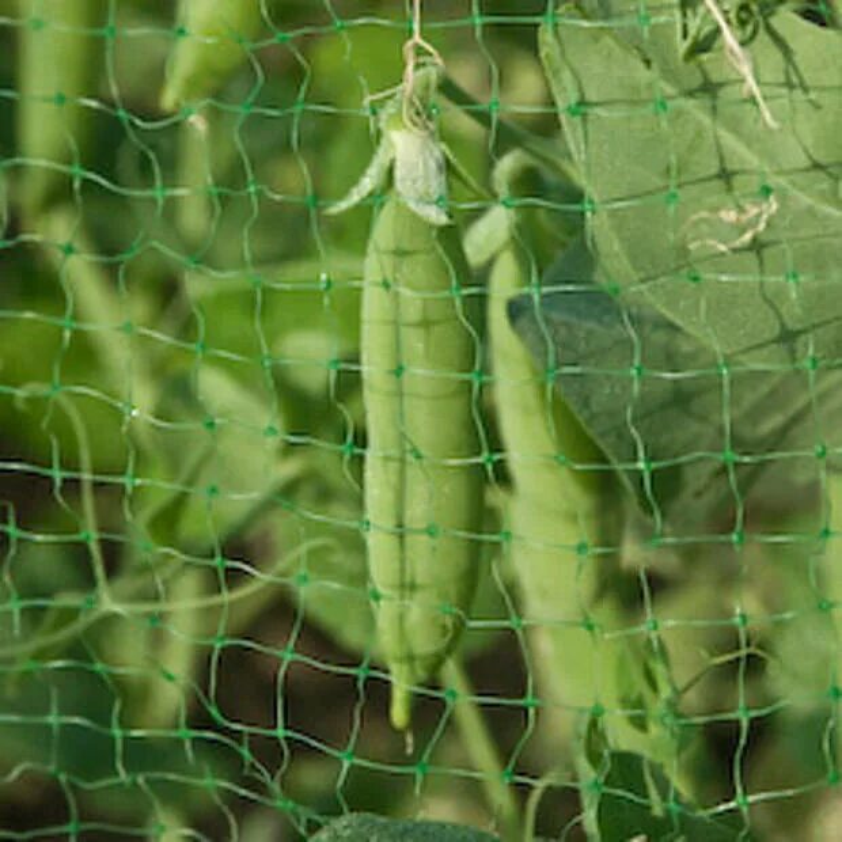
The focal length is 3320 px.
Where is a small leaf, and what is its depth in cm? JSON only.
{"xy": [397, 831], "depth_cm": 51.5}
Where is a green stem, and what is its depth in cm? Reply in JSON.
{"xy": [101, 315], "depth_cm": 63.8}
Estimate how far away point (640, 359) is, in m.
0.536
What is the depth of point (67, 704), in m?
0.649
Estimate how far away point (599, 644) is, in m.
0.551
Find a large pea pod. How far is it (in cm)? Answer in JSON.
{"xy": [418, 446], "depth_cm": 52.1}
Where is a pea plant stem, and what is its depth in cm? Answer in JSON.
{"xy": [482, 750], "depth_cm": 62.0}
